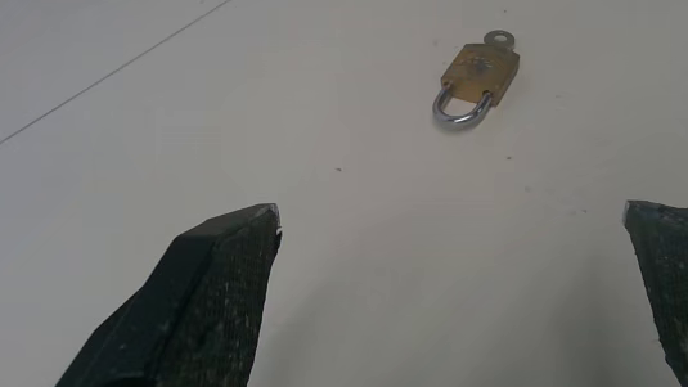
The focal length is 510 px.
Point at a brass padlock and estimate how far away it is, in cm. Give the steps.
Location: (481, 72)
Edges: (452, 64), (501, 97)
Apparent size = √((501 − 452)² + (97 − 64)²) = 59 px
True size ≈ 2.2 cm
Depth = focal length × true size ÷ apparent size = 510 × 2.2 ÷ 59 = 19.0 cm
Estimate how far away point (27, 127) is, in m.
0.25
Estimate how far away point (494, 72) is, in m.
0.18
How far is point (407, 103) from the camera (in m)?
0.20
